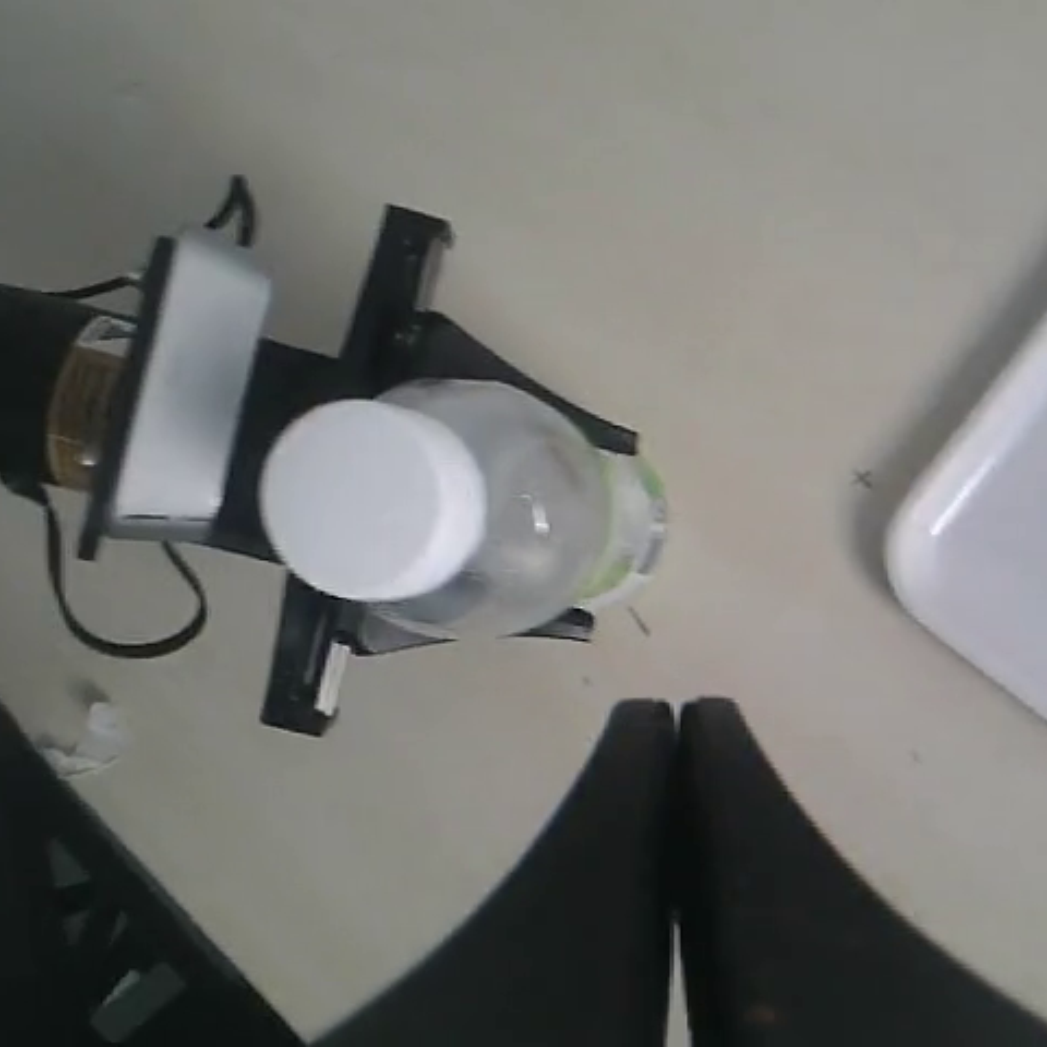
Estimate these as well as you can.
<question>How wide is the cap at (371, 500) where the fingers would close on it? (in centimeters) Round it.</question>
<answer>4 centimeters</answer>
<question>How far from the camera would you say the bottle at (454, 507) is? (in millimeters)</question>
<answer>215 millimeters</answer>
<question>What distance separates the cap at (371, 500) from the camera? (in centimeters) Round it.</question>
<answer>21 centimeters</answer>
